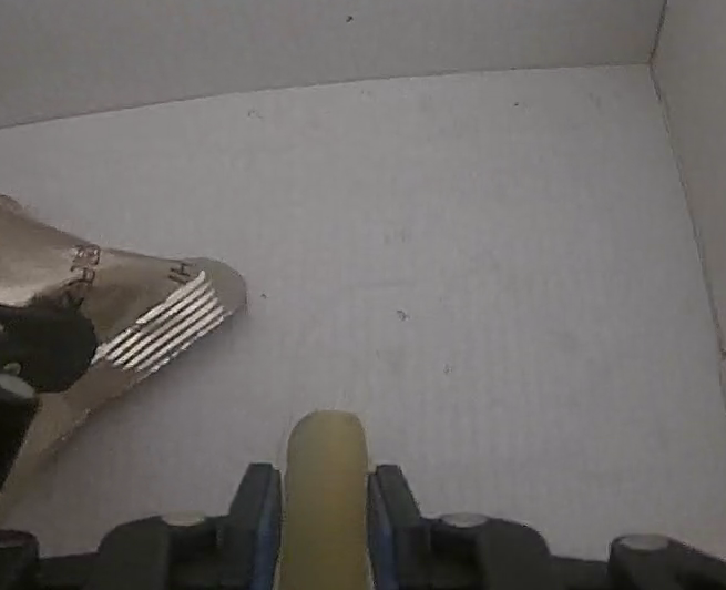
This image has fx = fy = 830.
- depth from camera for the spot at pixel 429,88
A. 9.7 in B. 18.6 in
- A
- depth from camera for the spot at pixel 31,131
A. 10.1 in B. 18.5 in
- A
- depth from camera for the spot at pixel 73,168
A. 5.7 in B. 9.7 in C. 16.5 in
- B
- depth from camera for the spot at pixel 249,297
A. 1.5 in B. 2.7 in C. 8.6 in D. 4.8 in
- C
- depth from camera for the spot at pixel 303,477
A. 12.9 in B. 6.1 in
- B
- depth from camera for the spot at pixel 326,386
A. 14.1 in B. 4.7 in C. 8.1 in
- C
